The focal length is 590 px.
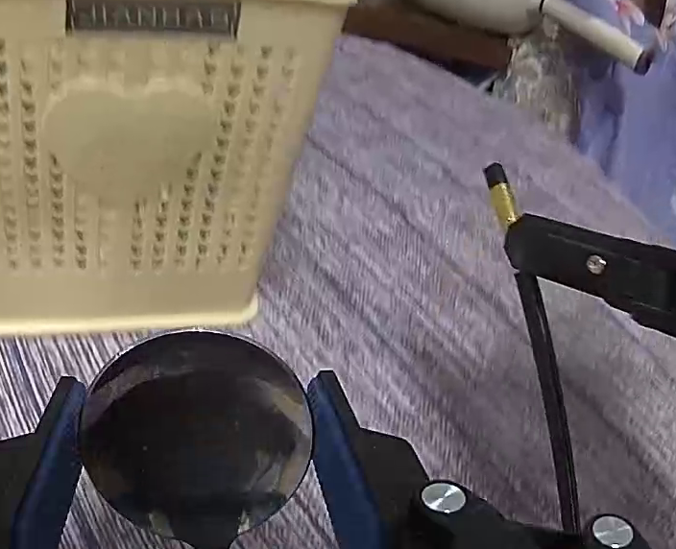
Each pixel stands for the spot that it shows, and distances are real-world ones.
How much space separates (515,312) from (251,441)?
0.26m

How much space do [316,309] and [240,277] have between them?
0.173 feet

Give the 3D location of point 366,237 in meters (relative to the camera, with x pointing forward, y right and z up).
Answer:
(0.346, 0.017, 0.021)

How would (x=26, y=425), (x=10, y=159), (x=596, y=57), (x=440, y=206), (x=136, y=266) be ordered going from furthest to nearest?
(x=596, y=57) → (x=440, y=206) → (x=136, y=266) → (x=26, y=425) → (x=10, y=159)

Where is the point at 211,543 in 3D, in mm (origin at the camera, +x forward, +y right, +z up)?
(103, -22, -52)

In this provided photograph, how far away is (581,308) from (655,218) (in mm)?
679

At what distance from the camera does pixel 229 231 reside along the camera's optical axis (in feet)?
0.75

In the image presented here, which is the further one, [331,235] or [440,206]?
[440,206]

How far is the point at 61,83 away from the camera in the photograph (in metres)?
0.16

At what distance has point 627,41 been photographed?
0.68m

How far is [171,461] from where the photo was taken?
0.341 feet

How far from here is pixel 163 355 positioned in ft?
0.35

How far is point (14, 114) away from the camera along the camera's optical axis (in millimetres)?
157

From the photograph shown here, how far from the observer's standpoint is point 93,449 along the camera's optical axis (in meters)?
0.10

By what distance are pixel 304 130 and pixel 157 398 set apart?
129 mm

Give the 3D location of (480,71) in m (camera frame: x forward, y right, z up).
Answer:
(0.845, 0.228, 0.299)

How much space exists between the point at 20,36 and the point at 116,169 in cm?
5.8

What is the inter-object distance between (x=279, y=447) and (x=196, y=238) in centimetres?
13.2

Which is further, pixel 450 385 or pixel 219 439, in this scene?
pixel 450 385

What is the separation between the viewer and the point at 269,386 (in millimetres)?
109

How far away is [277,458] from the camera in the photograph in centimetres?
10.8

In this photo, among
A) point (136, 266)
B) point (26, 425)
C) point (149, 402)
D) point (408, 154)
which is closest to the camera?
point (149, 402)

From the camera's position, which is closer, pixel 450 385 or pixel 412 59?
pixel 450 385
